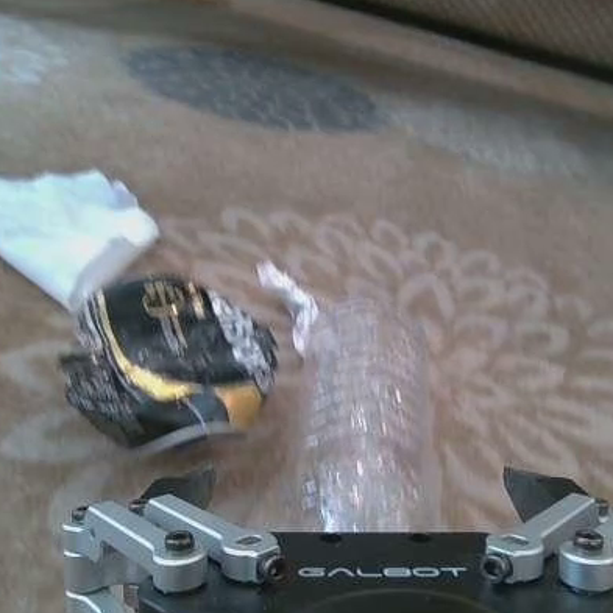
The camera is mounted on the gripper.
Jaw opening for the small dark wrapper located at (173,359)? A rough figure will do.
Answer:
about 9 centimeters
